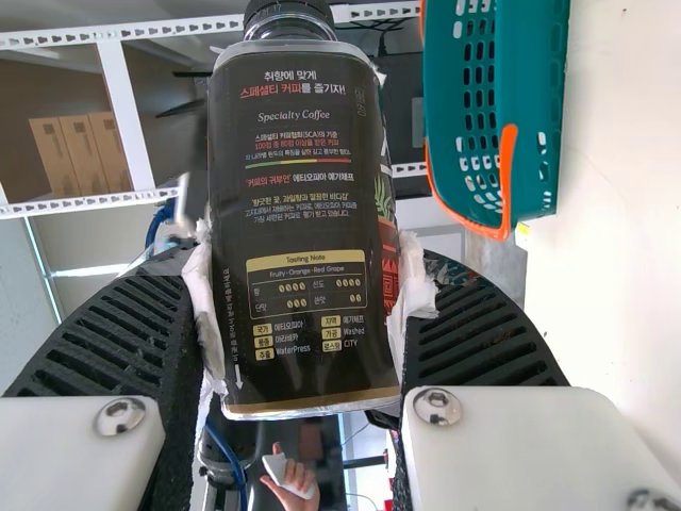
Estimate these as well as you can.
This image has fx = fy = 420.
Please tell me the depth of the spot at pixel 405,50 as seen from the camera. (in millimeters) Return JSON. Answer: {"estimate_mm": 1118}
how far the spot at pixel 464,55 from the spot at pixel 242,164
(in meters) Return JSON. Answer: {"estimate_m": 0.618}
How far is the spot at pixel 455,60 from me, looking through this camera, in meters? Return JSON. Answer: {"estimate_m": 0.623}
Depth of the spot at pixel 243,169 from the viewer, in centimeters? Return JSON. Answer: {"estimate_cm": 10.7}
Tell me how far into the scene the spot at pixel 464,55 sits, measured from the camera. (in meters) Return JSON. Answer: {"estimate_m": 0.620}
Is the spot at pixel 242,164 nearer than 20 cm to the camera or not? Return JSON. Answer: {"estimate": true}
